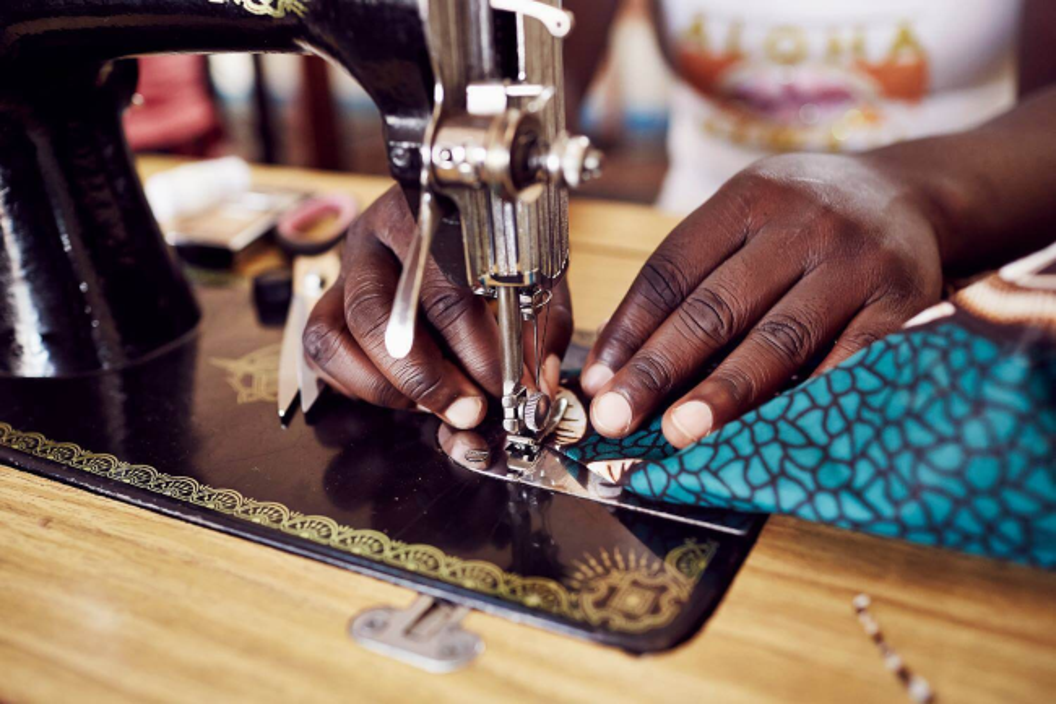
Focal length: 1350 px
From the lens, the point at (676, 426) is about 15.6 in away.
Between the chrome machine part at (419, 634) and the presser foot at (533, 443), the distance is 3.2 in.
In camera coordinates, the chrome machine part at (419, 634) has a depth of 14.3 in.
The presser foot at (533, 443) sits 16.5 in from the camera.
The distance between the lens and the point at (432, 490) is 16.3 in.
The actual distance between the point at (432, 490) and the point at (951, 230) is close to 8.5 in.
